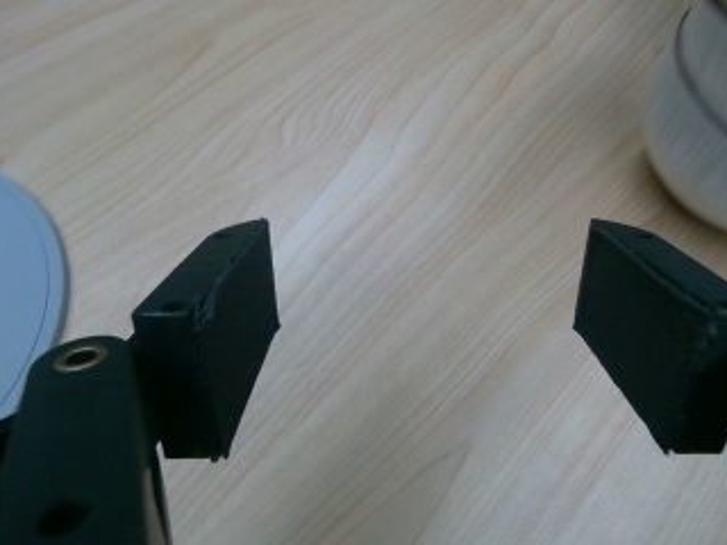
How far away from the viewer does the surface at 321,166 sit?
Answer:
22.9 cm.
How much distance separates the camera from the surface at 228,98?
Answer:
24.7 cm.
Compare the surface at 5,116 with the surface at 646,487: which one is closer to the camera?
Answer:
The surface at 646,487.
Looking at this photo, what's the depth of the surface at 478,359?
Answer:
18.7 cm.
